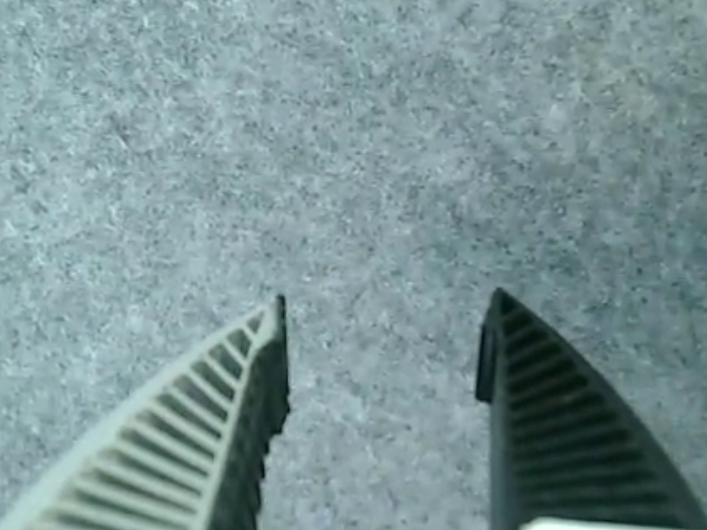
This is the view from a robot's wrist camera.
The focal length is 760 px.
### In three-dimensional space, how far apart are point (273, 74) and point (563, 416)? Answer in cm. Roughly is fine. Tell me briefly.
distance from point (273, 74) to point (563, 416) is roughly 13 centimetres

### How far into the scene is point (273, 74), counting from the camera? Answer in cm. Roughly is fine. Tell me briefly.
From the lens, point (273, 74) is about 20 centimetres away.

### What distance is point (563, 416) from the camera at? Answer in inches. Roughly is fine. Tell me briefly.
The distance from the camera to point (563, 416) is 4 inches.

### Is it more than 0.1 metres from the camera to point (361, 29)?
yep

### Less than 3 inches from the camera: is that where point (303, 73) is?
nope

